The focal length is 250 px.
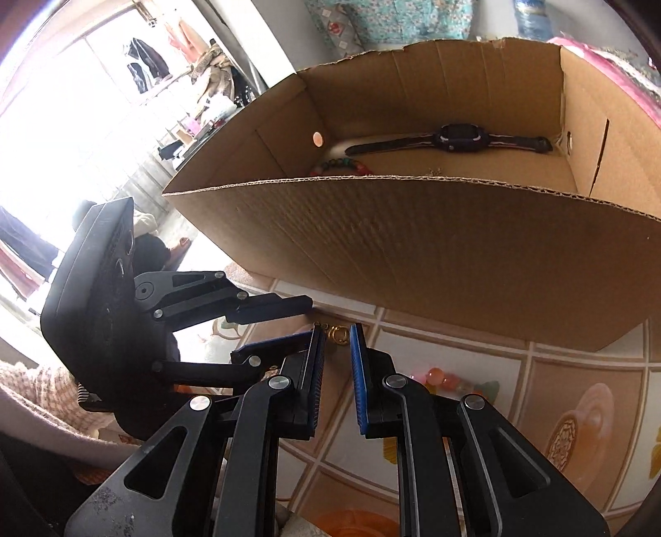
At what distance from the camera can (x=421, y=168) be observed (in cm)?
21.8

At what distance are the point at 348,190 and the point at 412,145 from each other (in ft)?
0.706

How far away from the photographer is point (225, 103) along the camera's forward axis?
1.269 metres

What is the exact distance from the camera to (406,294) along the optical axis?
125 millimetres

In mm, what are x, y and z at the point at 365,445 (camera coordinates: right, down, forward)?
(16, 99, 119)

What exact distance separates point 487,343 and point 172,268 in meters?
1.636

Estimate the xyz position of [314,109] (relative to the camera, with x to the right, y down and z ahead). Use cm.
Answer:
(-2.9, -20.6, 27.6)

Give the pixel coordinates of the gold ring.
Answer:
[339, 333]

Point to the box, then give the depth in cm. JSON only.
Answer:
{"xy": [413, 248], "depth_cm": 8.3}

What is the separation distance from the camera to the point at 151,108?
1.541m

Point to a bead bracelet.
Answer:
(343,163)

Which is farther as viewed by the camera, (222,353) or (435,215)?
(222,353)

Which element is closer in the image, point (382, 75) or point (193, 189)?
point (193, 189)

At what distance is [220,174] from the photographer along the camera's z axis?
0.644ft

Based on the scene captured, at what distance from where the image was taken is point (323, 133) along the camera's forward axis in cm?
30.1

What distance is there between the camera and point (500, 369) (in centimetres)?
11.2

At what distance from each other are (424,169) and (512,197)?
0.194 m

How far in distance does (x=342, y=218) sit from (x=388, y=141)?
0.225 metres

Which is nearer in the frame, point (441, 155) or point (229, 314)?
point (229, 314)

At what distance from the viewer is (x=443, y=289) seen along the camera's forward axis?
0.102m

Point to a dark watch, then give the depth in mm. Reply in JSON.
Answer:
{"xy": [459, 139], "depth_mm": 200}
